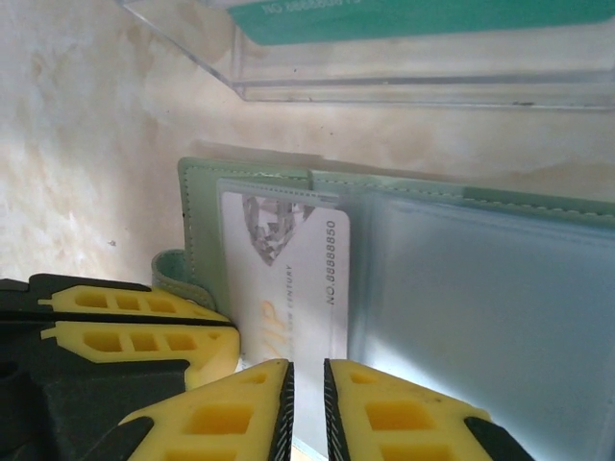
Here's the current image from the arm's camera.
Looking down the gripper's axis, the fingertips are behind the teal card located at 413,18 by 3cm.
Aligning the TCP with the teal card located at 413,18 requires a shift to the right.
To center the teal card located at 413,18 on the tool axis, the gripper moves 2cm to the right and 8cm up.
